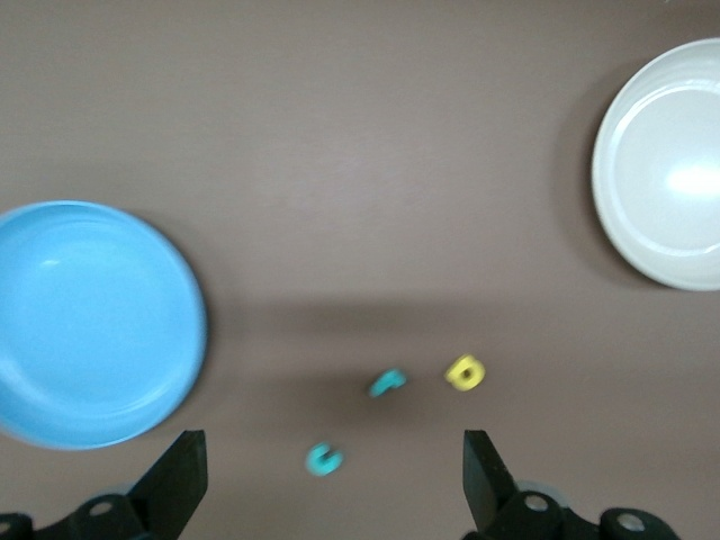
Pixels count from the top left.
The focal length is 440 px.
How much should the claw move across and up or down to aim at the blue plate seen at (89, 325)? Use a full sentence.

For a straight-on approach to the blue plate, shift the end effector 8.5 inches to the left and 0.1 inches up.

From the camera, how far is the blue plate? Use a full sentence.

Relative to the camera, the blue plate sits at a depth of 14.1 inches.

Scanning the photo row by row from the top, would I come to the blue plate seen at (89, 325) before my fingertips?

Yes.

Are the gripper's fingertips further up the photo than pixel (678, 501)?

Yes.

